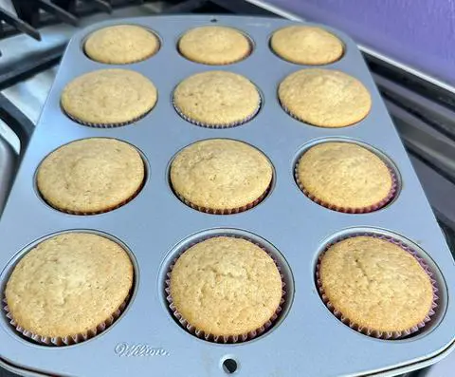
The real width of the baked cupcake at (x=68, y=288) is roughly 68 millimetres.
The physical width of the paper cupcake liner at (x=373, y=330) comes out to 63 millimetres.
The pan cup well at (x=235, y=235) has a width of 71 millimetres.
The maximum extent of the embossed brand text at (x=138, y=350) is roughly 26 millimetres.
